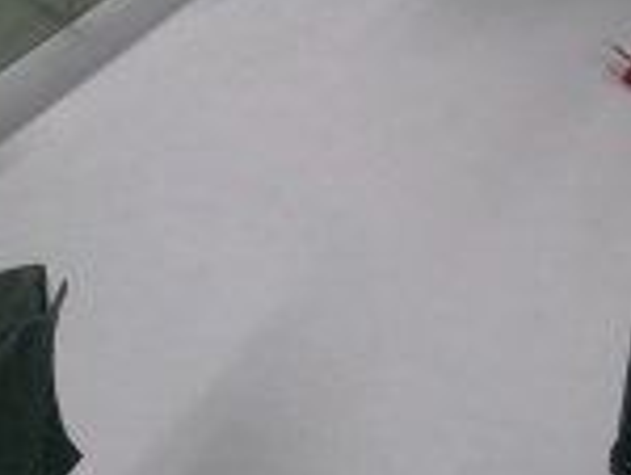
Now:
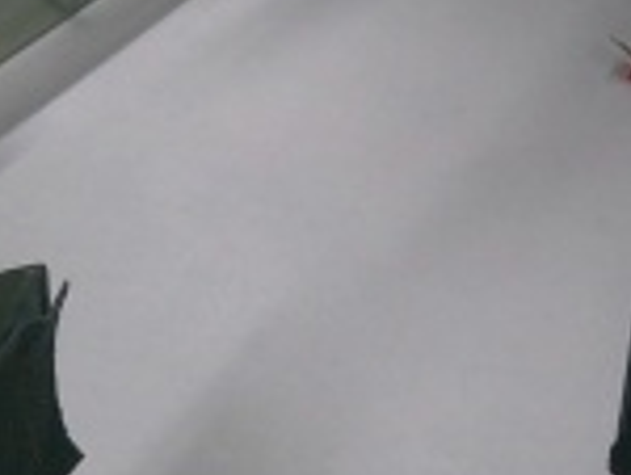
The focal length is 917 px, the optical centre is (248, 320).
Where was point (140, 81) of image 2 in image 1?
[135, 89]
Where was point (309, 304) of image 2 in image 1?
[300, 308]
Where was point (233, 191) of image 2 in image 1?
[226, 197]
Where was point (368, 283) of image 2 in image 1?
[359, 287]
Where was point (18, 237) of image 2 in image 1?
[16, 240]
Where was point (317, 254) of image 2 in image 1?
[309, 258]
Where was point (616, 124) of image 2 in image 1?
[610, 126]
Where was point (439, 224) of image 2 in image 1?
[431, 228]
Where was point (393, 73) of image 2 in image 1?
[386, 78]
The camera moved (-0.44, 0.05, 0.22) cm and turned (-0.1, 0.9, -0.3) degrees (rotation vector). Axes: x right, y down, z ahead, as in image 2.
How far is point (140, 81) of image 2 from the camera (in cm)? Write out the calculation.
Same point in image 1: (135, 89)
Lens distortion: small
With the camera's turn undone = (135, 89) rotated by (0.1, -0.9, 0.3) degrees = (122, 86)
Shift in x = 122 - 140 = -18 px
Pixels from centre = 122 - 248 = -126 px
Depth = (focal length * move right - pixels from centre * move ahead) / shift = (917 * (-0.44) - (-126) * 0.22) / (-18) = (-403.48 - (-27.72)) / (-18) = -375.76 / (-18) = 20.9 cm
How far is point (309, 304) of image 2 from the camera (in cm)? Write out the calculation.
Same point in image 1: (300, 308)
Lens distortion: small
With the camera's turn undone = (300, 308) rotated by (0.1, -0.9, 0.3) degrees = (286, 307)
Shift in x = 286 - 309 = -23 px
Pixels from centre = 286 - 248 = 38 px
Depth = (focal length * move right - pixels from centre * move ahead) / shift = (917 * (-0.44) - 38 * 0.22) / (-23) = (-403.48 - 8.36) / (-23) = -411.84 / (-23) = 17.9 cm
